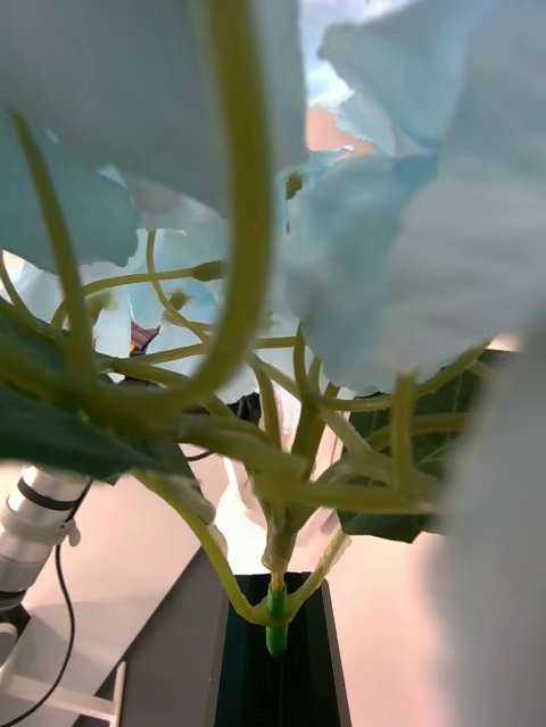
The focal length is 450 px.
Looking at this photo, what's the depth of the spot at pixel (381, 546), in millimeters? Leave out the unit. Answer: 524
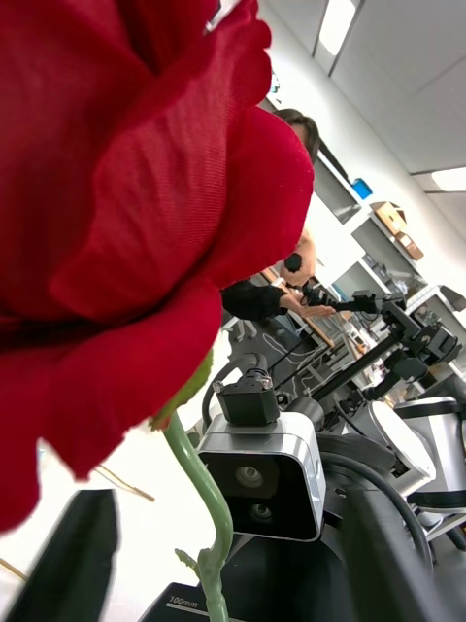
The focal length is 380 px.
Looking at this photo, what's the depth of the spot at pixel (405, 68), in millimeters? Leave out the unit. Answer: 3458
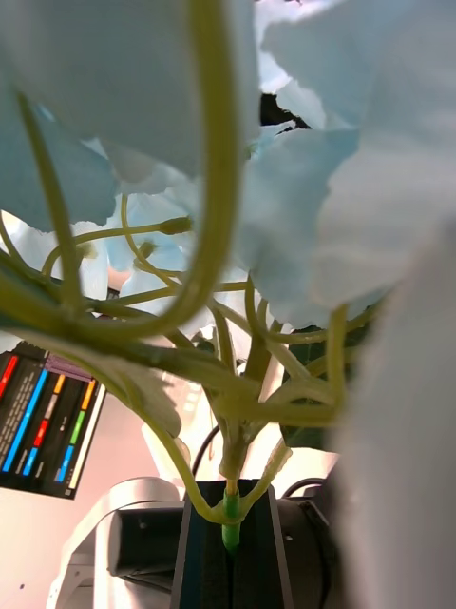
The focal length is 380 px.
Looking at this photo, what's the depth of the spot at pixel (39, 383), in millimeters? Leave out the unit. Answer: 1834
